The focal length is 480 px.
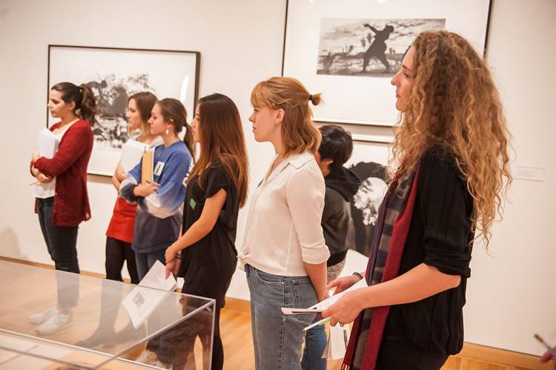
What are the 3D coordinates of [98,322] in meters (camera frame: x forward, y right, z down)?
(1.39, -0.52, 0.39)

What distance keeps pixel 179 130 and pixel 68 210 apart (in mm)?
1053

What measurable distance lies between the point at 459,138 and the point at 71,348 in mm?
1074

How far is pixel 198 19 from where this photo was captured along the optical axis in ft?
13.7

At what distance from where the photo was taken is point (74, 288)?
163 centimetres

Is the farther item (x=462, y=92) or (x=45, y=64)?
(x=45, y=64)

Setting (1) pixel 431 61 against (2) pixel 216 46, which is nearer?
(1) pixel 431 61

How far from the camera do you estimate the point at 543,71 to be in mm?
3357

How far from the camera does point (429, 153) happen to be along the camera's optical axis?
1.15 metres

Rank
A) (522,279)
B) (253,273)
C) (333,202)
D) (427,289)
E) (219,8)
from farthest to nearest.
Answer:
(219,8) > (522,279) > (333,202) > (253,273) > (427,289)

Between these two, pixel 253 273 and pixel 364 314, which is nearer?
pixel 364 314

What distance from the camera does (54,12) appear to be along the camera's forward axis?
461cm

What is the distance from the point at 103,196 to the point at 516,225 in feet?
11.6

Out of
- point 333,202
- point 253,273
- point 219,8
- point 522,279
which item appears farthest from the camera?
point 219,8

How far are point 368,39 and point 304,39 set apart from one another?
0.50m

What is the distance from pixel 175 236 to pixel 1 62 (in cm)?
320

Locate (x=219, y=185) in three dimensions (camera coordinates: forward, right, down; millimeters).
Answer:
(2314, -279, 0)

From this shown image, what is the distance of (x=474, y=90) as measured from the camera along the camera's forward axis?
1.17 m

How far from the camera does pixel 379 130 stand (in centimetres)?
371

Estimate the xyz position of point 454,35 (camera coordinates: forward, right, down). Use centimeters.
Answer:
(120, 44, -37)

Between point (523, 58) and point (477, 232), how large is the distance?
129cm

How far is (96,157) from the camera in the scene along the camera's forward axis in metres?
4.55

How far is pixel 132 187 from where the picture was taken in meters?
2.95
